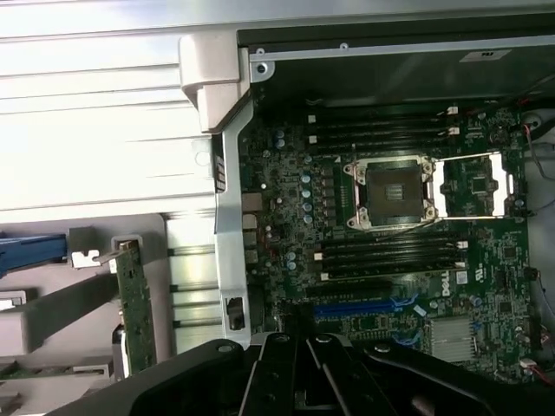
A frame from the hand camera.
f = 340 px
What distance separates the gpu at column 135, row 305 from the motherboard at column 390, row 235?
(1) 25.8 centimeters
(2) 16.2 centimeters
(1)
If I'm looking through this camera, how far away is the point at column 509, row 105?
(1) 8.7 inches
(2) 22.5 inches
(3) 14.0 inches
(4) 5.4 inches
(3)
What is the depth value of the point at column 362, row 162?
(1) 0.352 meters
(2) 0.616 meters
(1)
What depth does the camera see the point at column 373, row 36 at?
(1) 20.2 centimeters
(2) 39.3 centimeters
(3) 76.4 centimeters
(1)
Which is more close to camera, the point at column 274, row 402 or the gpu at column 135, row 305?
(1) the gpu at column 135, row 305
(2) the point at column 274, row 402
(2)
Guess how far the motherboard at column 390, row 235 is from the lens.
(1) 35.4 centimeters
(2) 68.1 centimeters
(1)
